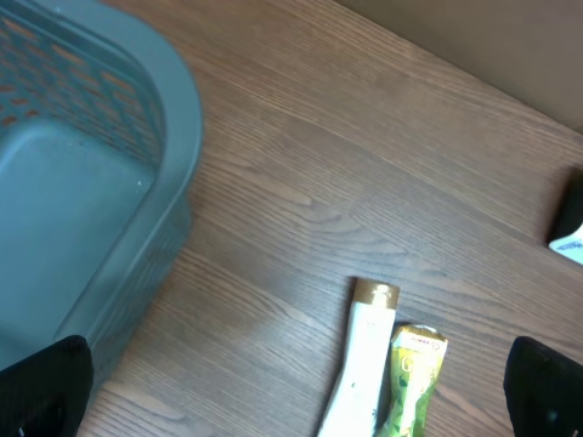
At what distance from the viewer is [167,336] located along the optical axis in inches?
17.33

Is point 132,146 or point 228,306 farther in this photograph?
point 228,306

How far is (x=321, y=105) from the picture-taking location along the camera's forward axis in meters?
0.497

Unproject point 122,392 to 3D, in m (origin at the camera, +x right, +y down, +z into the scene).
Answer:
(-0.185, 0.191, 0.428)

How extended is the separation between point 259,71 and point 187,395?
39.4 centimetres

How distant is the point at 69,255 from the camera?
43.5cm

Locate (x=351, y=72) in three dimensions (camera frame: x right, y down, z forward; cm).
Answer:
(7.7, -18.8, 50.7)

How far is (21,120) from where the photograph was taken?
437mm

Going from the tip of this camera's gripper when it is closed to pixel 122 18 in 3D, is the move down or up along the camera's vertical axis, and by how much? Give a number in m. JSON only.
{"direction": "up", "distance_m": 0.138}

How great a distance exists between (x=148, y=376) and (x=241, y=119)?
1.038 ft

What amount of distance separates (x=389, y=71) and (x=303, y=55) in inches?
4.46

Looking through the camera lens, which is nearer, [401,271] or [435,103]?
[401,271]

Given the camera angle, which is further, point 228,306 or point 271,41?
point 271,41

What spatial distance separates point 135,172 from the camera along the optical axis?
0.448 m

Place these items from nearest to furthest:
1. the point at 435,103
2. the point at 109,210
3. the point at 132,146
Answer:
1. the point at 132,146
2. the point at 109,210
3. the point at 435,103

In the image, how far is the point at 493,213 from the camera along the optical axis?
0.490m

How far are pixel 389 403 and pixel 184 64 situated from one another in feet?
1.311

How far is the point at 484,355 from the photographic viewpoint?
1.517 feet

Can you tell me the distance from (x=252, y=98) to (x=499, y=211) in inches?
13.40

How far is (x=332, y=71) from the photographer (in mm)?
505

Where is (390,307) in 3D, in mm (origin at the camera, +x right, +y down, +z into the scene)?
(108, 97, 428)

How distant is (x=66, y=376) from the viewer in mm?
85

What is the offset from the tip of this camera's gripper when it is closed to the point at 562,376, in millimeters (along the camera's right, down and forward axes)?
(51, -5, -22)

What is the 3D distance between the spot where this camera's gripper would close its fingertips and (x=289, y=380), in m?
0.378

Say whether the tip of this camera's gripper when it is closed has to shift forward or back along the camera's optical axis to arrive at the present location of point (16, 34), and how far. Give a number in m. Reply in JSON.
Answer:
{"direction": "forward", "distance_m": 0.164}

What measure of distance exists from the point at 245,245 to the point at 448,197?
25.7cm

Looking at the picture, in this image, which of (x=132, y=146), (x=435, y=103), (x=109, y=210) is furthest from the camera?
(x=435, y=103)
